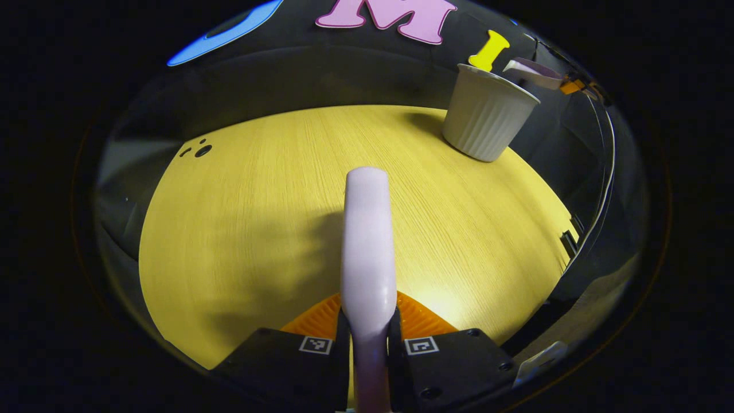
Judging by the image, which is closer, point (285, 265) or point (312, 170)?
point (285, 265)

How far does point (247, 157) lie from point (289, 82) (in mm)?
253

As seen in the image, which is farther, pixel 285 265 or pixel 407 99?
pixel 407 99

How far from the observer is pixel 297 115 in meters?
0.41

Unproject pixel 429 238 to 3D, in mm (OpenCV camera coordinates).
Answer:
(87, 44, 237)

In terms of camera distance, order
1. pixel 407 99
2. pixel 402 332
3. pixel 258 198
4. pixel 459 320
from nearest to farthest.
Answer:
pixel 402 332 < pixel 459 320 < pixel 258 198 < pixel 407 99

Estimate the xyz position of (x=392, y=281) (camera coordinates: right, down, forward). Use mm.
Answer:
(17, 54, 113)

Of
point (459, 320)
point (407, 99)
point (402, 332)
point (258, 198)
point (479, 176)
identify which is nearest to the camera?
point (402, 332)

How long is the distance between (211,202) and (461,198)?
430 millimetres

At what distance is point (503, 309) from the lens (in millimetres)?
174

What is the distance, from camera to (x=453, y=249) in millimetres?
230

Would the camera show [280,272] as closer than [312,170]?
Yes

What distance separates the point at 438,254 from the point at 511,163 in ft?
1.53

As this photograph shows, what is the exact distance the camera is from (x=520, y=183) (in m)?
0.36

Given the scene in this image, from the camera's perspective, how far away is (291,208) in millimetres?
240

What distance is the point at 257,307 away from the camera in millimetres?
154

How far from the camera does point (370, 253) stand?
0.12 m

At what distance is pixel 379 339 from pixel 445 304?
13.3 cm

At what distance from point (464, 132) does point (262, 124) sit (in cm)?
49.8

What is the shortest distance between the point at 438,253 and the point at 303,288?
176 millimetres

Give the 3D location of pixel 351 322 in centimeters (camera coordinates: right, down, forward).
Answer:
(-1.0, 8.1, 9.7)

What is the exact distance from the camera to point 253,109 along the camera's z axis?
14.06 inches

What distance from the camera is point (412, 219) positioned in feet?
0.83
